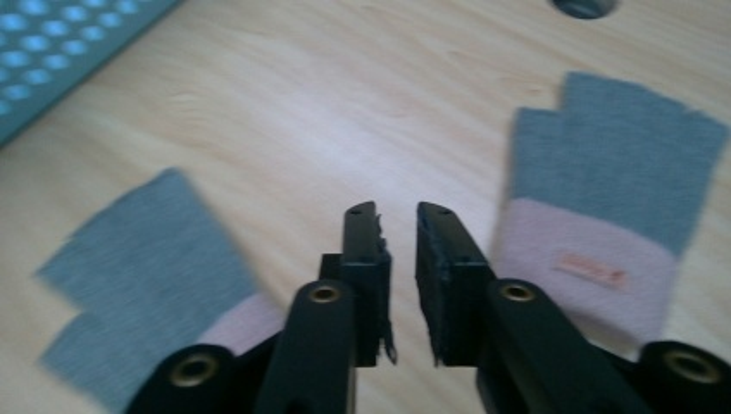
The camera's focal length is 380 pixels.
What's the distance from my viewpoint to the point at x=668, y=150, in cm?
22.0 cm
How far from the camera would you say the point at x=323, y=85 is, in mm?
254 mm
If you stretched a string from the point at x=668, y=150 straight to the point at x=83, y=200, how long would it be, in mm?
356 mm
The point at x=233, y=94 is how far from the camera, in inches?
10.1 in
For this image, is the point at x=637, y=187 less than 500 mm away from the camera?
Yes
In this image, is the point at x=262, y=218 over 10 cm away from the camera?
Yes
